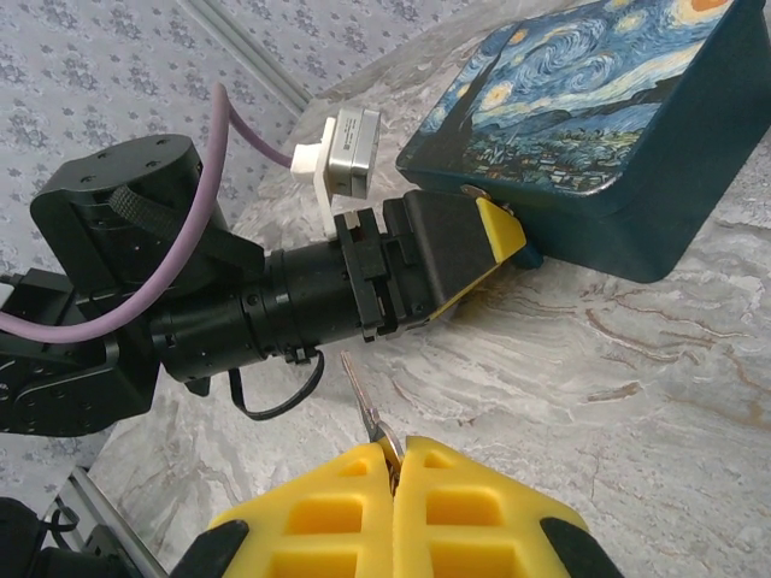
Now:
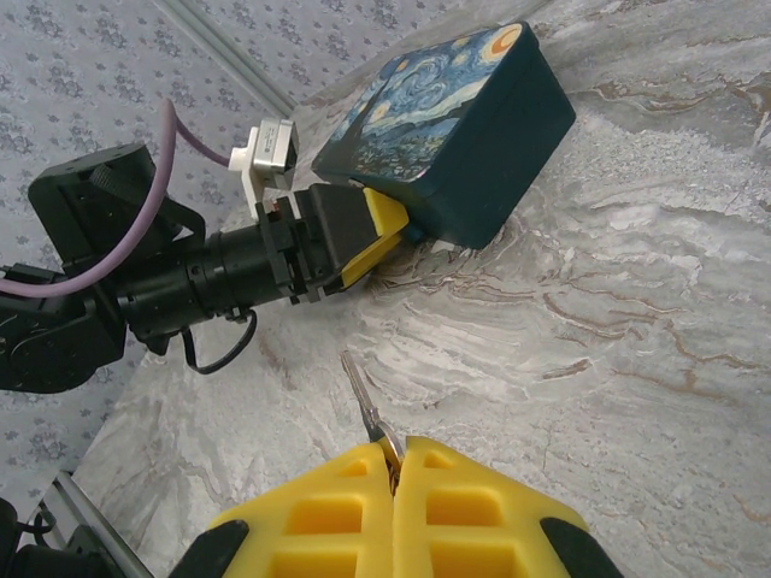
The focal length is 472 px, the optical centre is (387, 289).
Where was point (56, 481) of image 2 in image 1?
[71, 476]
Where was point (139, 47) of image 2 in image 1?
[153, 38]
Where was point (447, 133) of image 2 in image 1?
moved
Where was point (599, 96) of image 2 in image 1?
hidden
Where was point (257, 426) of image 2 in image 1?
[279, 433]
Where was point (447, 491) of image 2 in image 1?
on the gripper
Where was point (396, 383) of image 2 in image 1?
[428, 396]
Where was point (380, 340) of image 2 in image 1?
[408, 349]
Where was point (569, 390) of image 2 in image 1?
[617, 415]
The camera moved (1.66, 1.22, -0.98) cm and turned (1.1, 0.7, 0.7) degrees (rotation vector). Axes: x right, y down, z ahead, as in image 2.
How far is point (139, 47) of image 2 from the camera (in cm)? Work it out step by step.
In image 1: (153, 38)
Lens distortion: small
With the camera's turn undone = (153, 38) rotated by (-1.1, -0.7, -0.7) degrees = (145, 51)
Shift in x = 145 - 139 = 6 px, too small to triangulate
Estimated depth ~ 77.1 cm
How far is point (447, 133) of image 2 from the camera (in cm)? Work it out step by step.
In image 1: it moved, so can't triangulate
Estimated depth ~ 27.5 cm
